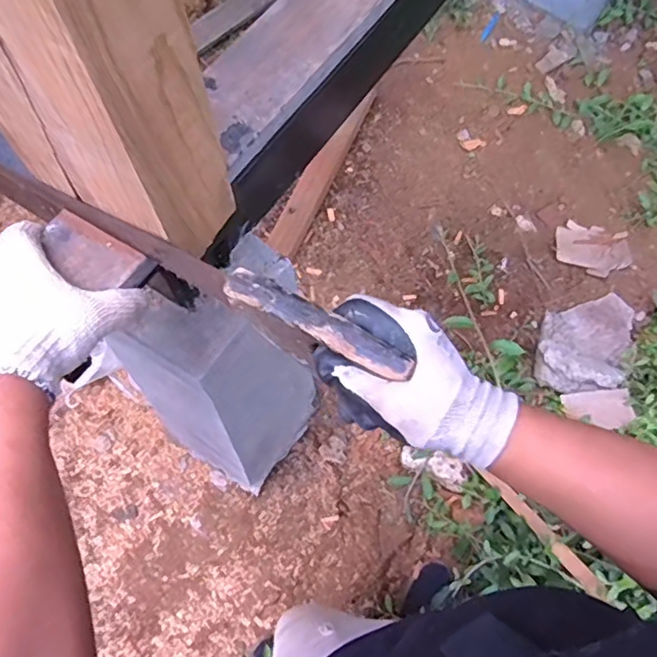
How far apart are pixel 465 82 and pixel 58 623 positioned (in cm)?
183.8

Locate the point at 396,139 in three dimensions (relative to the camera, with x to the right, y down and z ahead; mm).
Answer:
(193, -538, 1661)

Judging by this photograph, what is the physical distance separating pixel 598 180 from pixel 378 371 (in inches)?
61.94

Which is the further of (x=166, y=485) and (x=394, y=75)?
(x=394, y=75)

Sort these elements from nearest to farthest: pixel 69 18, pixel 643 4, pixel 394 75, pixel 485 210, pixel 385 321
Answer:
pixel 69 18 → pixel 385 321 → pixel 485 210 → pixel 394 75 → pixel 643 4

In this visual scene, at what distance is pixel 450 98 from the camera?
69.00 inches

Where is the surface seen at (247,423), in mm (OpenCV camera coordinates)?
(-146, 172, 1050)

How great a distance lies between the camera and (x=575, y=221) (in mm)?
1573

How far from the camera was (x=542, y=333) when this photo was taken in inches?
54.40

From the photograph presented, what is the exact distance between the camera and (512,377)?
133.4 cm

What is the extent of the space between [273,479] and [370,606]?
0.323 meters

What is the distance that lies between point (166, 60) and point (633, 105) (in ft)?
6.096

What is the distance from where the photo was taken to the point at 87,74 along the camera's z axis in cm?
28.6

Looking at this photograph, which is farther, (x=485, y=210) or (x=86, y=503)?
(x=485, y=210)

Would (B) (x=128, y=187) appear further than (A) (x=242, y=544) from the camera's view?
No

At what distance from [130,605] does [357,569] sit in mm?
453

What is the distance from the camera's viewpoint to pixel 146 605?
3.759 ft

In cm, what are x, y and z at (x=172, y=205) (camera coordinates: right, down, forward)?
(-10.8, -8.6, 40.6)

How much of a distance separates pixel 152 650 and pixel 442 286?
3.314 ft

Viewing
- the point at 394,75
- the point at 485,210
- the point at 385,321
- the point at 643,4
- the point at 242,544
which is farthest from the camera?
the point at 643,4

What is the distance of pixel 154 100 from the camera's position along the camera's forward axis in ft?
1.100

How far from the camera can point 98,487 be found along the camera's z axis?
120.2 cm

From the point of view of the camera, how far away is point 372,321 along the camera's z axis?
37.7 centimetres
